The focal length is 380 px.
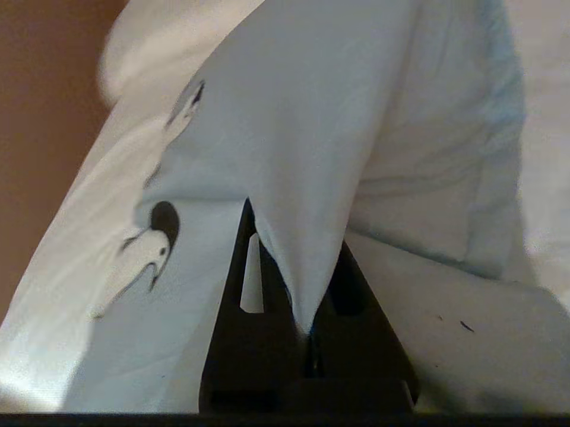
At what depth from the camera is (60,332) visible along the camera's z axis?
678 mm

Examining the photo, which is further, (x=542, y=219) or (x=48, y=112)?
(x=48, y=112)

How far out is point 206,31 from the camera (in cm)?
96.5

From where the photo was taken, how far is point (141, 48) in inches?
39.55

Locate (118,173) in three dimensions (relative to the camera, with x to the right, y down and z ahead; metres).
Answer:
(-0.385, -0.092, 0.855)

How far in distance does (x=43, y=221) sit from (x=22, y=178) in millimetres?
201

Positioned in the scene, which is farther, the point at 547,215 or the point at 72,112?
the point at 72,112

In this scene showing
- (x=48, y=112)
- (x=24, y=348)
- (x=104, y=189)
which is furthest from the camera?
(x=48, y=112)

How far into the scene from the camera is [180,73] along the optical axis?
971 millimetres

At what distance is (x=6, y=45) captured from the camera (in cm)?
146.8

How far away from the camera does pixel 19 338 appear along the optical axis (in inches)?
28.11

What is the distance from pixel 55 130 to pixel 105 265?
4.170 ft

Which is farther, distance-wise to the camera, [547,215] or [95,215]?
[95,215]

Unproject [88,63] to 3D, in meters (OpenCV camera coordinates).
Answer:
(-0.978, -0.748, 1.823)

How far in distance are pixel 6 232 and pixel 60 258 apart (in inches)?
37.32

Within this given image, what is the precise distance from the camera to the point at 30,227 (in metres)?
1.56

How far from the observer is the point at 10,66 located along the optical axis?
1.49 meters

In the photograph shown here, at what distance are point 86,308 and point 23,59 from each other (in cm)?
140.1

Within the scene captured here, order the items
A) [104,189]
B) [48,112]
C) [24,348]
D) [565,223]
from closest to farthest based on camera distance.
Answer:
1. [565,223]
2. [24,348]
3. [104,189]
4. [48,112]

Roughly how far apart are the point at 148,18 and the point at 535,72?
938 mm

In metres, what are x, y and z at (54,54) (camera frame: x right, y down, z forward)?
(-1.050, -0.728, 1.661)

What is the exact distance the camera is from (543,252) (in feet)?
1.55

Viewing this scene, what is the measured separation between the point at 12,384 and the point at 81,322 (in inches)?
7.75
